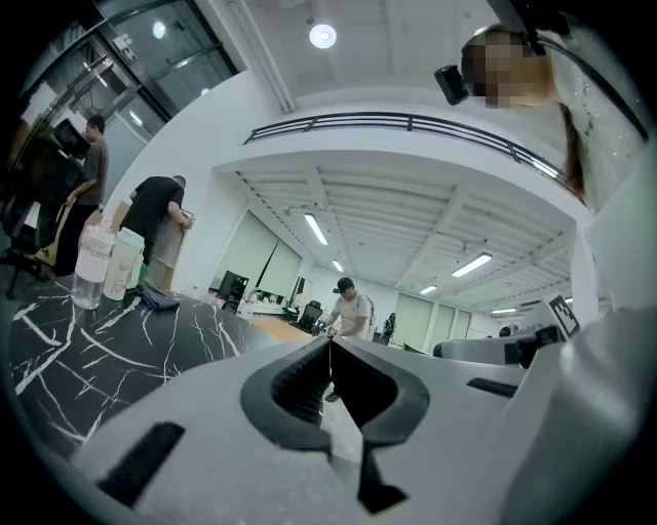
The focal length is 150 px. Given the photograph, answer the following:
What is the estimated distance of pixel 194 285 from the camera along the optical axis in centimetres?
262.1

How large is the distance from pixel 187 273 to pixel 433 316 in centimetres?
689.1

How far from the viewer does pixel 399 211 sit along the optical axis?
2.318m

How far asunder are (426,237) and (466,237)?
70.8 centimetres

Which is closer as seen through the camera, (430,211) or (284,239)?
(430,211)

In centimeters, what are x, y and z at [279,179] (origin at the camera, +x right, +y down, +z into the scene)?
(-92.0, -152.0, 260.7)

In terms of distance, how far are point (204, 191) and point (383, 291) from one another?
18.387 ft

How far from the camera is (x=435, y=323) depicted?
4.488 metres

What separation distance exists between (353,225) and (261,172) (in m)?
2.108

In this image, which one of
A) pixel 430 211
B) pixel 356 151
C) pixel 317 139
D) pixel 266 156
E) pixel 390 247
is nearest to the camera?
pixel 356 151

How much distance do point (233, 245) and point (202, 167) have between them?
1856 mm

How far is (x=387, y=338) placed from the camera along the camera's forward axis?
4135 mm

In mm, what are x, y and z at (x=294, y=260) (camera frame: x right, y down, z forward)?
(-1282, -29, 5533)

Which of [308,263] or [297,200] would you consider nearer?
[297,200]

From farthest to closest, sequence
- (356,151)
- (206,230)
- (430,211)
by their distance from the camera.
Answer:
1. (206,230)
2. (430,211)
3. (356,151)

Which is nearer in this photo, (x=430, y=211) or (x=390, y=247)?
(x=430, y=211)

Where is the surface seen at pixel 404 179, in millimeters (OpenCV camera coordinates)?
(974, -1060, 1752)

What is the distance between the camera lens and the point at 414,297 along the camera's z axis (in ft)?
16.154

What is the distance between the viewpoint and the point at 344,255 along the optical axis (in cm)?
476.6

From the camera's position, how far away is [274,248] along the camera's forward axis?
4.785 m

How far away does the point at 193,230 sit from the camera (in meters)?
2.325

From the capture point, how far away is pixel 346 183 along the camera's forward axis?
2.196 metres

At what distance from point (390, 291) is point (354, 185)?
4.056 metres
